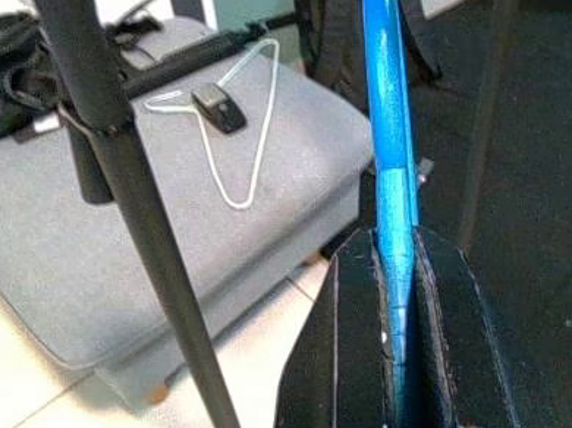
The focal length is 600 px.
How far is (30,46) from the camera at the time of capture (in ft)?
2.899

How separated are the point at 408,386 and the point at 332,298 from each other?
0.050 feet

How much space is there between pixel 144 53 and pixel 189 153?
26.4 centimetres

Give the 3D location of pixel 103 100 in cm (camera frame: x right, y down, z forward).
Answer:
(-6.5, -4.1, 21.6)

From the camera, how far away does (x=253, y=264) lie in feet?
2.730

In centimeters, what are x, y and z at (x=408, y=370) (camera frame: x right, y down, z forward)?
(1.6, 2.1, 7.9)

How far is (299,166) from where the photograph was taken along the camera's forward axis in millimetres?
826

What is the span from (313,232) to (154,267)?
63.3 centimetres

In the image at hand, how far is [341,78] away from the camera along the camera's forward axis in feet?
4.378

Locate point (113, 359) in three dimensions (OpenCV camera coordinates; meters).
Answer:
(-0.198, 0.167, 0.715)

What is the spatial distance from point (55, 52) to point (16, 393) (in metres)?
0.962

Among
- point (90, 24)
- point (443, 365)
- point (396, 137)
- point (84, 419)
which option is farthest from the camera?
point (84, 419)

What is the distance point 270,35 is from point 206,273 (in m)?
0.720

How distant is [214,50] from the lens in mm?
976

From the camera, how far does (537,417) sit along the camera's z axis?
0.221 ft

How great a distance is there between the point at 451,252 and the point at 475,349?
0.021 metres

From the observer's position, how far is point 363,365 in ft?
0.236

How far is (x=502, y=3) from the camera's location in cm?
43.8

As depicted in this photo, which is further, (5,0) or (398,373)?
(5,0)

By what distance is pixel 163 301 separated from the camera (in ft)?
1.063

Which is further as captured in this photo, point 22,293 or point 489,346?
point 22,293

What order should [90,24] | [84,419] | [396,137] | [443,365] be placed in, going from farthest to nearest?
[84,419] > [90,24] > [396,137] > [443,365]

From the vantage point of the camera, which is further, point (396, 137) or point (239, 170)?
point (239, 170)
